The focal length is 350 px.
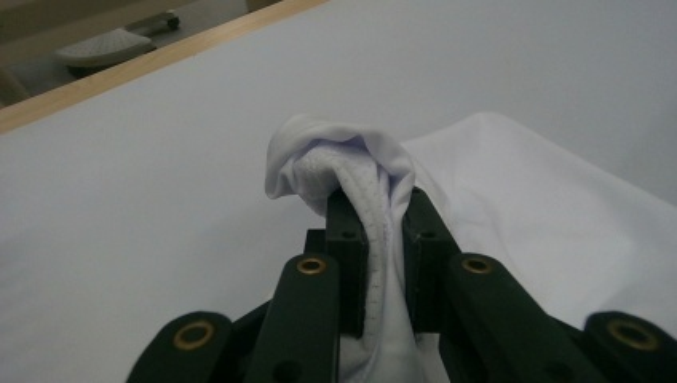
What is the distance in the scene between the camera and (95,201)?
220mm

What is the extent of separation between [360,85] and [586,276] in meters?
0.199

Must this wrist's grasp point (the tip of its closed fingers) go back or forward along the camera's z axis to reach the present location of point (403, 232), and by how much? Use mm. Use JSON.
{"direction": "back", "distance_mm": 21}

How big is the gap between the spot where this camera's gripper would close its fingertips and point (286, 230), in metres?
0.089

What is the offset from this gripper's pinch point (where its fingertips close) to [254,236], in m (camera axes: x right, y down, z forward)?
(-0.056, 0.018, 0.078)

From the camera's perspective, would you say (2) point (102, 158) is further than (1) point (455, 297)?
Yes

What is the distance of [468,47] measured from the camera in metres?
0.304

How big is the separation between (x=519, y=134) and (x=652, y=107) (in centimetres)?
9.8

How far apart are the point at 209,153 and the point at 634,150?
10.60 inches

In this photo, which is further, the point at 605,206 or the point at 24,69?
the point at 24,69

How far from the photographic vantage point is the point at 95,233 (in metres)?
0.202

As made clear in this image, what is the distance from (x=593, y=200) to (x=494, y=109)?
0.299 feet

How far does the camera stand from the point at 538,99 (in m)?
0.247

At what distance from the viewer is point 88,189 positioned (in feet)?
0.746

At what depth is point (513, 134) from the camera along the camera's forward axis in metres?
0.218

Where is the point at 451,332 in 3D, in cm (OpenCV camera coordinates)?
(2.4, 3.1, 7.5)

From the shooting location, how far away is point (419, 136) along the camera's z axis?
0.762ft

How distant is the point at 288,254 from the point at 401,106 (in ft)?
0.465

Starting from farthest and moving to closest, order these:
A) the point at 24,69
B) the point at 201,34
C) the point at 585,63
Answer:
the point at 24,69, the point at 201,34, the point at 585,63

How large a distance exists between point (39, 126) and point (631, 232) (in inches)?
16.19

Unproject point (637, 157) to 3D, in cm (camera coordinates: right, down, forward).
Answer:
(17.6, -2.0, 20.3)

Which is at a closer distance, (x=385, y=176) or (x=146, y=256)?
(x=385, y=176)

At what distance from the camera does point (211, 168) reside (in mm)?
231

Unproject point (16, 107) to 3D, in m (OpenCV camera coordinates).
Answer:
(-0.320, -0.083, 0.341)

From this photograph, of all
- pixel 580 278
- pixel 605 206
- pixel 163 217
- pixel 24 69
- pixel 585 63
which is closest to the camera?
pixel 580 278

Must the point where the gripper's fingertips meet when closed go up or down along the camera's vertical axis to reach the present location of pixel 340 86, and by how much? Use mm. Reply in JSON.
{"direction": "up", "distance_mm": 92}

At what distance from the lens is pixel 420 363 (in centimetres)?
8.3
